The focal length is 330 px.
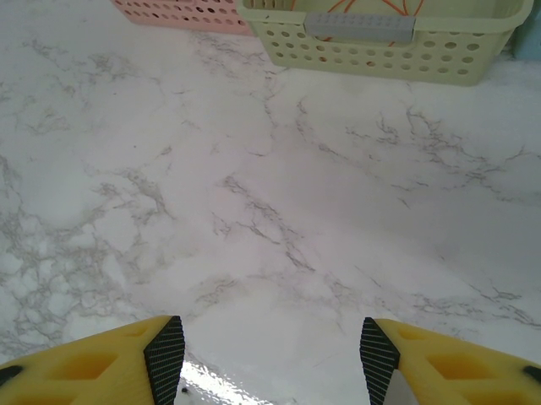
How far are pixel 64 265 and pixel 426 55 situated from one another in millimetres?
404

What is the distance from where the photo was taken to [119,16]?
441mm

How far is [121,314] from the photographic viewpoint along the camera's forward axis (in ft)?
1.06

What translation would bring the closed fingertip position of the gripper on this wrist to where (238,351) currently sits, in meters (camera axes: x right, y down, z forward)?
(-0.027, 0.089, 0.190)

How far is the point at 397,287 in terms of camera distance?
26.1cm

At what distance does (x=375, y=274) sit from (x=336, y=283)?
3.2 cm

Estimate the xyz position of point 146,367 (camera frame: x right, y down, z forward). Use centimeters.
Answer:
(-2.6, 3.4, 7.0)

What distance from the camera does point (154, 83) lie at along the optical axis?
0.39 m

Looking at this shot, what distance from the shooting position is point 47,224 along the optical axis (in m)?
0.38

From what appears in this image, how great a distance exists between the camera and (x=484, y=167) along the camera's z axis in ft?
0.87

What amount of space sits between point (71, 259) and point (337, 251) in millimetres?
284

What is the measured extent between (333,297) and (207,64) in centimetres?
28.5

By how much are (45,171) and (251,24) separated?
0.31 meters

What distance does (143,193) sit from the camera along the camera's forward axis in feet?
1.16

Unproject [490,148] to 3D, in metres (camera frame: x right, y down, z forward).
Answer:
(0.178, -0.046, 0.268)

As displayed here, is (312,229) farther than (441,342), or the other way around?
(312,229)

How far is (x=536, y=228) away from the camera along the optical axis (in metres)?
0.24

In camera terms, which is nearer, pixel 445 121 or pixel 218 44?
pixel 445 121

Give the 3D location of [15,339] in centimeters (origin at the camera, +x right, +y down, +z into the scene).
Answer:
(-27.2, 14.4, 35.2)

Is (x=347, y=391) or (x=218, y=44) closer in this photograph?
(x=347, y=391)

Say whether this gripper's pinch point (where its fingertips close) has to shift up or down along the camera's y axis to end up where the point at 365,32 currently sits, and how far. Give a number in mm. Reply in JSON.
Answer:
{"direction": "up", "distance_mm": 160}

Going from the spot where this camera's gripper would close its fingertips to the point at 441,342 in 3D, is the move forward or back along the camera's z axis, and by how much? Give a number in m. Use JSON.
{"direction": "back", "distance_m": 0.020}

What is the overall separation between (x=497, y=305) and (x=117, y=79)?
45.4 centimetres

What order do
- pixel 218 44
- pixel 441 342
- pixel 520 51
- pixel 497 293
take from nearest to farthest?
pixel 441 342 < pixel 497 293 < pixel 520 51 < pixel 218 44

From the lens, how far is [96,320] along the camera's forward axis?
33.0cm

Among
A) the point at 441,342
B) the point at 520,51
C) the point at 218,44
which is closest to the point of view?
the point at 441,342

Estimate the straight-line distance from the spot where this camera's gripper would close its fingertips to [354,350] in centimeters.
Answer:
19.4
